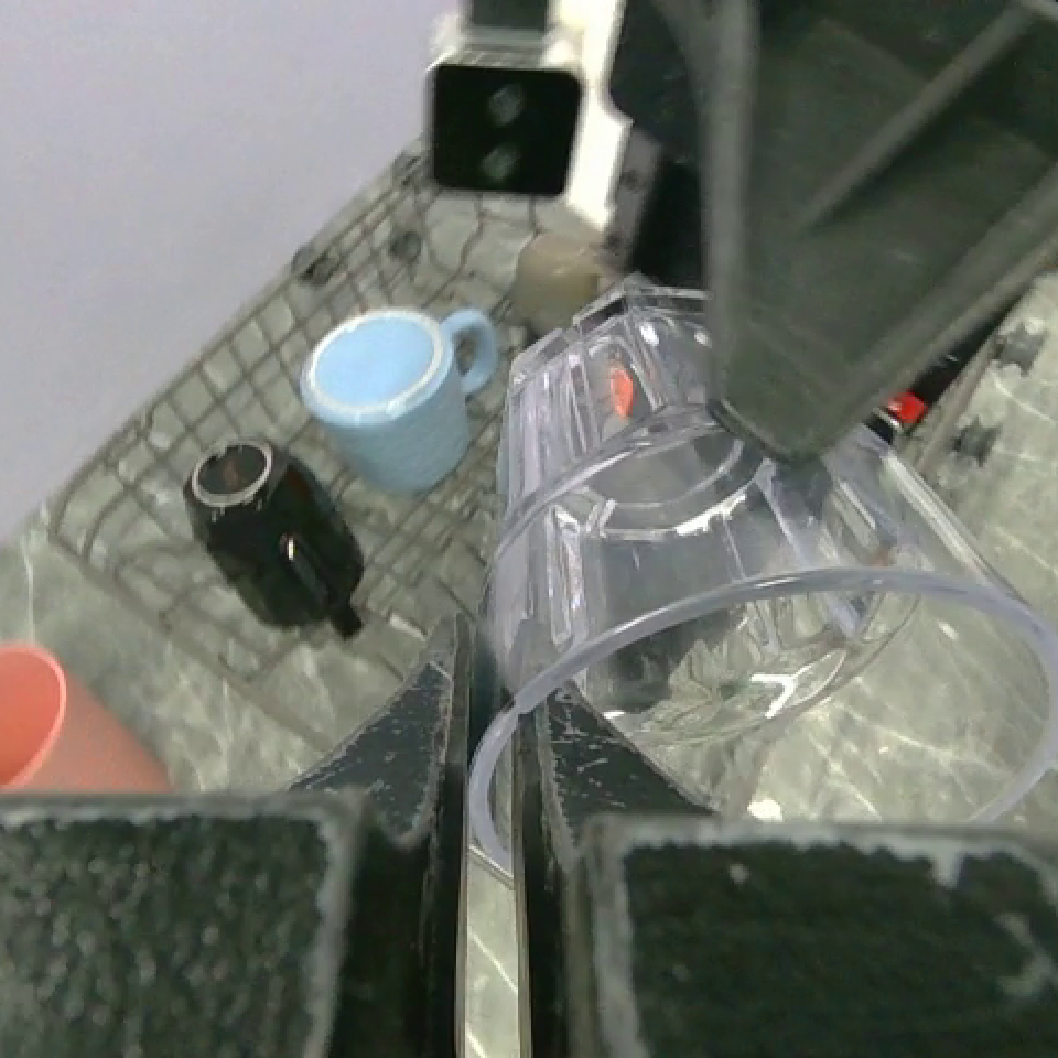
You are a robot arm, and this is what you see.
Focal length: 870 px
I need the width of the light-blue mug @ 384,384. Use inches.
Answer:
4.0 inches.
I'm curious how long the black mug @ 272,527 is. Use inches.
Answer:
5.2 inches.
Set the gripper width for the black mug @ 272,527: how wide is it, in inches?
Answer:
3.0 inches.
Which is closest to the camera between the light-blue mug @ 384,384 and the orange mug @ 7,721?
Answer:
The orange mug.
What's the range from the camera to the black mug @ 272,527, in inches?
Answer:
19.0 inches.
